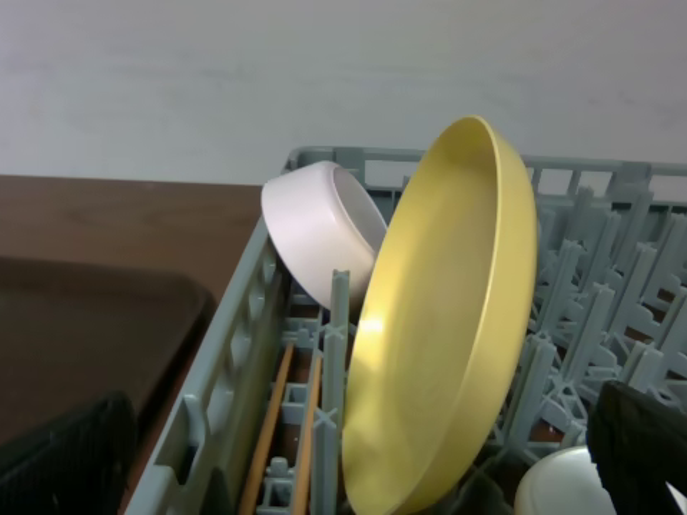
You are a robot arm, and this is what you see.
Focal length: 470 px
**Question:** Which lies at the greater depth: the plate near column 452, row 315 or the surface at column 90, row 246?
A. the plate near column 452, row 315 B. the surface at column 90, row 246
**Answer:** B. the surface at column 90, row 246

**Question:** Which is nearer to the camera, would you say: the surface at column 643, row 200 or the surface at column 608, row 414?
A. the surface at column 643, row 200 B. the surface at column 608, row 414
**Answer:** B. the surface at column 608, row 414

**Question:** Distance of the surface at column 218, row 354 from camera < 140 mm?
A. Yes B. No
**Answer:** B. No

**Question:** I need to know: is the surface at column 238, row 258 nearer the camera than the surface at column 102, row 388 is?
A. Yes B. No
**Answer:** B. No

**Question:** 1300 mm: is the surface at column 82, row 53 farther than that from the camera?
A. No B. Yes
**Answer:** A. No

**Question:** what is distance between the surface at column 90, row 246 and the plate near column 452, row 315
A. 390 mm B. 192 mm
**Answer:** A. 390 mm

